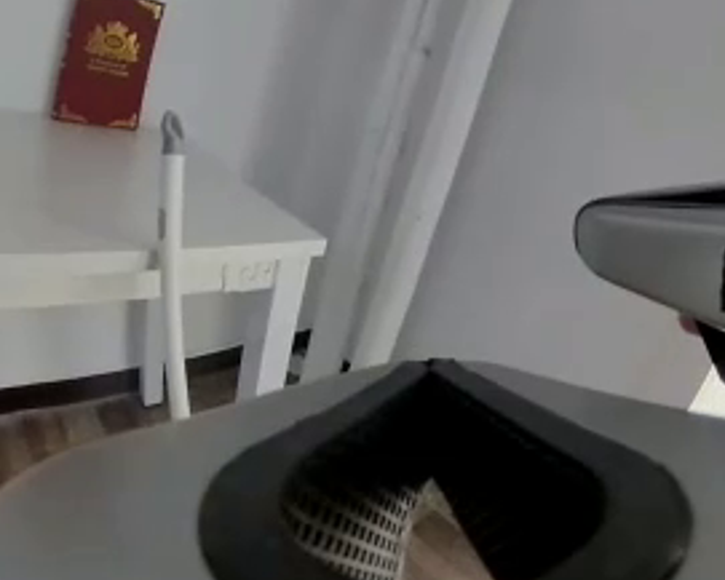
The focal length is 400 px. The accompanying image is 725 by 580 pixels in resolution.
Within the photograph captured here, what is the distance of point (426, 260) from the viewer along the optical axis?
1.09 meters

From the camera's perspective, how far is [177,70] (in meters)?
0.78

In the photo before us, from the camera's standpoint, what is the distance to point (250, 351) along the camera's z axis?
2.021 feet

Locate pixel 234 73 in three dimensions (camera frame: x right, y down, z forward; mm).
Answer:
(-328, -501, 867)

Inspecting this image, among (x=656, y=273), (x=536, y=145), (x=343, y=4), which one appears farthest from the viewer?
(x=343, y=4)

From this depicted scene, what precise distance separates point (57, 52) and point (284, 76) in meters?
0.54

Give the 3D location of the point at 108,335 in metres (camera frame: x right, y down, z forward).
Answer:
(-0.650, 0.147, 1.016)

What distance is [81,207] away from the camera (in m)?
0.41

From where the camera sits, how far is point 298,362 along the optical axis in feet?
4.89

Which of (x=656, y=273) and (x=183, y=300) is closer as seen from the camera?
(x=656, y=273)

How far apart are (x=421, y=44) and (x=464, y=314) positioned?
672 millimetres

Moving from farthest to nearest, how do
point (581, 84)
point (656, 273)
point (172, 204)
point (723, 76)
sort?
point (581, 84)
point (723, 76)
point (172, 204)
point (656, 273)

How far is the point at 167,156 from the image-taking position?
0.35 m

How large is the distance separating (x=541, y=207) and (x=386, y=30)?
74.2 cm

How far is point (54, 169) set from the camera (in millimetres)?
474

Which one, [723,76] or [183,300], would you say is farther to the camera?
[183,300]

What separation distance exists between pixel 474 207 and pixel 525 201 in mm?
136

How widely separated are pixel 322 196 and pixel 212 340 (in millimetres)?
554

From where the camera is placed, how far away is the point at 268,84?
0.94 meters

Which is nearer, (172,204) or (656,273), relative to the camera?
(656,273)

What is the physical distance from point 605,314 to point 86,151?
102.1cm

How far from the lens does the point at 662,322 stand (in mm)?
712

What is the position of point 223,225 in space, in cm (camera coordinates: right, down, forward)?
(-16.9, -7.2, 48.5)
